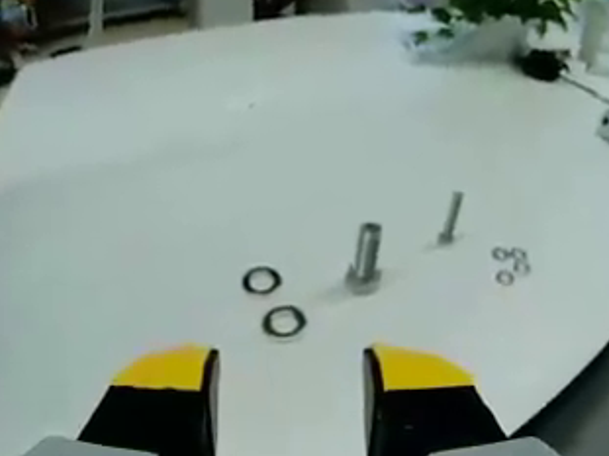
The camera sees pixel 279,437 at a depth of 26.7 cm.
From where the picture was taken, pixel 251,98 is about 69.1 cm away.
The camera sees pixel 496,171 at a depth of 52.6 cm.
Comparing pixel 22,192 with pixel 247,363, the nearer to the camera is pixel 247,363.
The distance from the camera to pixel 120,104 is 67.8 cm.
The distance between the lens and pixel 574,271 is 38.0 cm.
